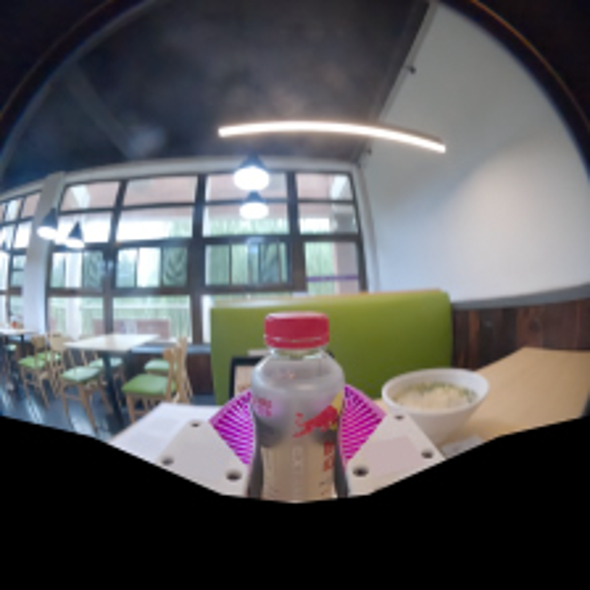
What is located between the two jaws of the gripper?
A clear bottle with a red cap is between the two jaws of the gripper.
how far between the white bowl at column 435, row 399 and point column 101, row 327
3.5 m.
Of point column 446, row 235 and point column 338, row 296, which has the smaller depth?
Point column 338, row 296.
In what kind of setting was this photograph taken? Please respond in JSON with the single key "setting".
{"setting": "indoor dining area"}
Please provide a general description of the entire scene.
The photograph shows a wide-angle view of an indoor dining space with tables, wooden chairs with green seats, and a green bench. In the foreground, a gripper is positioned around a bottle with a red cap, and a white bowl of food rests on a table to the right. Large paned windows and hanging lamps are visible in the background.
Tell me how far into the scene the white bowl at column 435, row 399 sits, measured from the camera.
0.3 m.
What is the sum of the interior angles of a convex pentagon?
The interior angles of a convex pentagon sum to 540 degrees.
